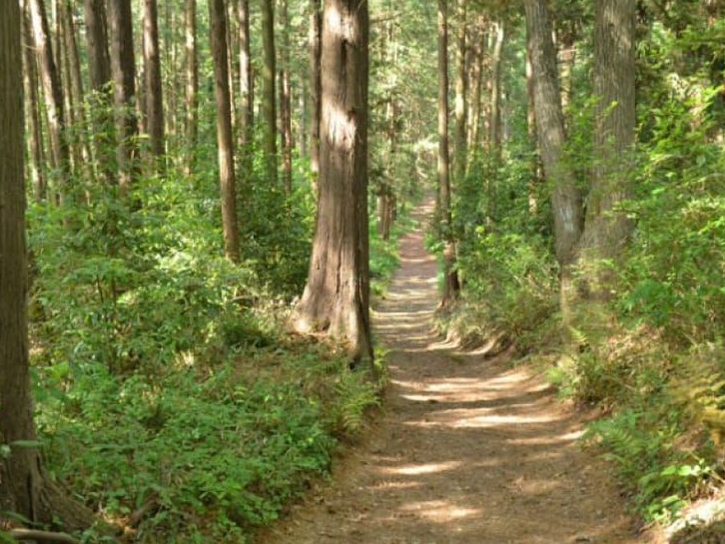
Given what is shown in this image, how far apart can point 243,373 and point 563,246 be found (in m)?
7.03

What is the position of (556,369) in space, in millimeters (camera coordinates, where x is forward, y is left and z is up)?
(10278, -2686, -1348)

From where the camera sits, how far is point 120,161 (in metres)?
8.81

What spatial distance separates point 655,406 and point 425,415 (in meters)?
3.93

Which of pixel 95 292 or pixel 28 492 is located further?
pixel 95 292

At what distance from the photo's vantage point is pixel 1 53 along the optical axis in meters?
4.03

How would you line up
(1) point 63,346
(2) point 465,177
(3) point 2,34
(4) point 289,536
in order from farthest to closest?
(2) point 465,177
(1) point 63,346
(4) point 289,536
(3) point 2,34

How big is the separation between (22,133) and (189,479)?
9.14 feet

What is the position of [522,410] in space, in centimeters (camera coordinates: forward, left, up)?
(1031, -221, -190)

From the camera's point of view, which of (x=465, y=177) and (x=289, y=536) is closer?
(x=289, y=536)

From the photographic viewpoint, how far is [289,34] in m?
29.6

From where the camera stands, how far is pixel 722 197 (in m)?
6.55

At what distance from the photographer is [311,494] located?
23.0ft

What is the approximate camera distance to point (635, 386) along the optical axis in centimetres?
793

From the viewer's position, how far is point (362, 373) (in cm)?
1013

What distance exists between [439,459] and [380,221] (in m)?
32.6

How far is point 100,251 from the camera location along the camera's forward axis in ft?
26.3

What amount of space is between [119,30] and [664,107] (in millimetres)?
8408

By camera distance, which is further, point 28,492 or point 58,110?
point 58,110

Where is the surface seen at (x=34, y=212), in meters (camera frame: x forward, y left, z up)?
(7.93, 3.34, 0.63)

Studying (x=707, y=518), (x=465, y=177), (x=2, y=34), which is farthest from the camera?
(x=465, y=177)

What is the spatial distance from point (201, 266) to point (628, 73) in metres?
6.67

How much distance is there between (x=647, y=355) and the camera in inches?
320
